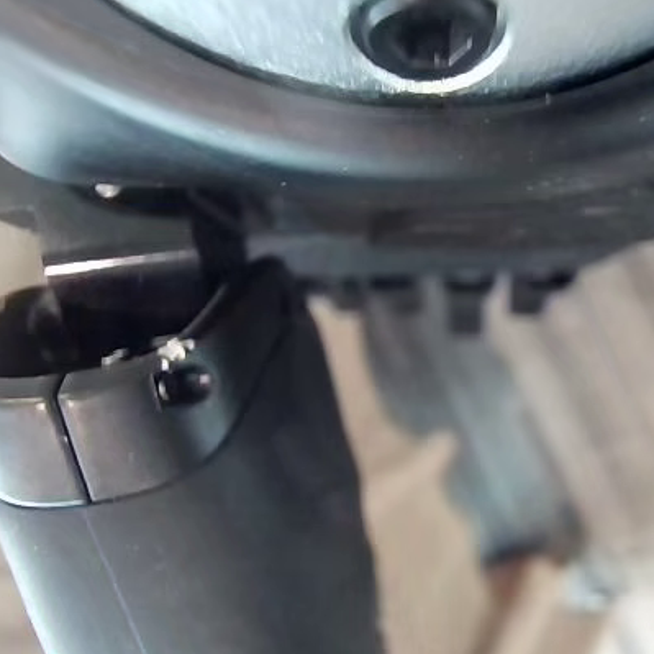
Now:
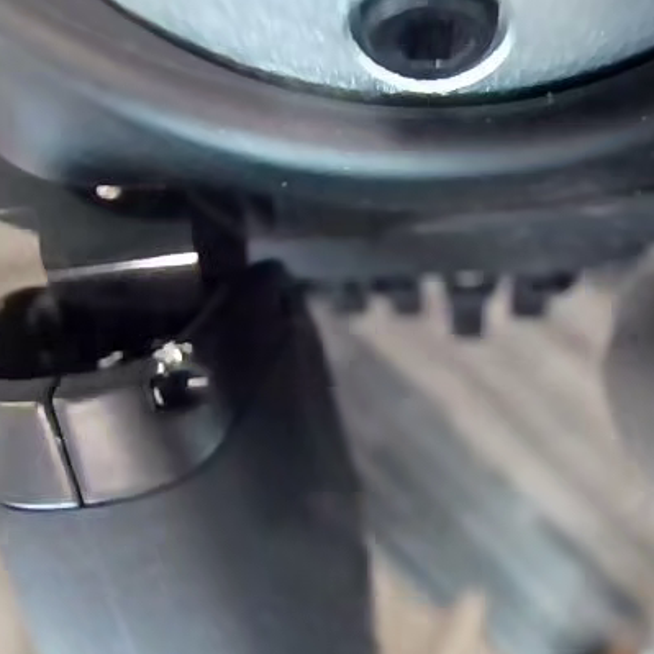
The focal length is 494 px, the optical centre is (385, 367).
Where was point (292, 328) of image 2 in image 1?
on the gripper
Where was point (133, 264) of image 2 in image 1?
moved
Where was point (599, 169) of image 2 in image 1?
on the gripper
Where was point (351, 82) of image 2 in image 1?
moved
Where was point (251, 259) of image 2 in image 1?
on the gripper
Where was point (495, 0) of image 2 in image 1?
on the gripper
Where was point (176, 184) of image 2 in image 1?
on the gripper
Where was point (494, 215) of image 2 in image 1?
on the gripper
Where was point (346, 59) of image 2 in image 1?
moved
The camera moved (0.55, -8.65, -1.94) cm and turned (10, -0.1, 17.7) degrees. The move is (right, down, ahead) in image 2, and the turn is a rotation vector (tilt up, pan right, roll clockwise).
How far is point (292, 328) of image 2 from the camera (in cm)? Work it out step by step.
In image 1: it moves with the camera, so can't triangulate
Depth ≈ 6.4 cm
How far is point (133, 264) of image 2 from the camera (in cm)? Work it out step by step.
In image 1: it moved, so can't triangulate
Depth ≈ 5.4 cm
